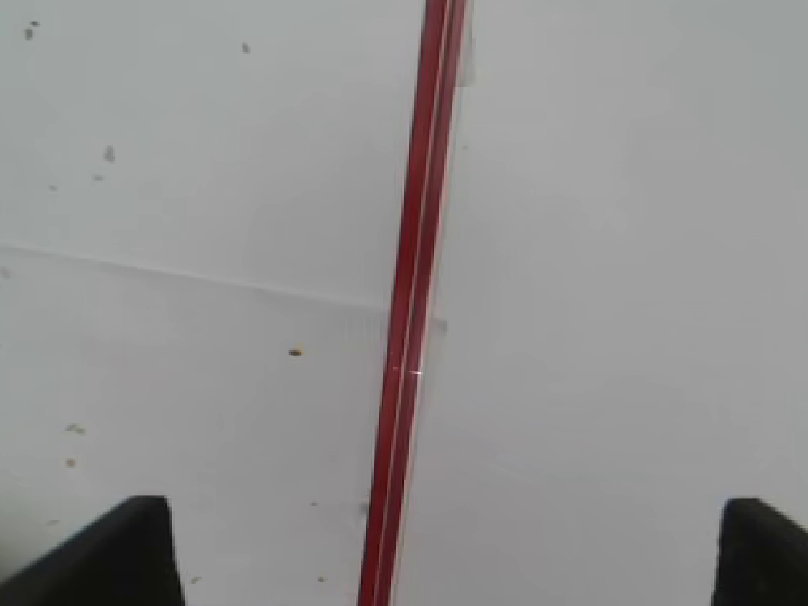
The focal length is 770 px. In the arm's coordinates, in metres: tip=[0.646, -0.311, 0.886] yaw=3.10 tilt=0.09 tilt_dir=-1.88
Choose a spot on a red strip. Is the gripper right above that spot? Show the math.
Red strip: pixel (414, 304)
Going straight down, the gripper lands at: (435, 342)
Offset right in the image ≈ -0.006 m
Offset up in the image ≈ 0.012 m
Image right, in the arm's axes = (cos(yaw), sin(yaw)) = (cos(3.10), sin(3.10)) = (-0.999, 0.042)
Image up, in the arm's axes = (-sin(yaw), cos(yaw)) = (-0.042, -0.999)
Move = offset right × image right + offset up × image up = -0.006 × (-0.999, 0.042) + 0.012 × (-0.042, -0.999) = (0.005, -0.012) m
New position = tip + move = (0.646, -0.311) + (0.005, -0.012) = (0.651, -0.323) m
Length of the move = √(0.005² + (-0.012)²) = 0.013 m
Lined up (within 0.02 m)? 0.013 < 0.02, so yes
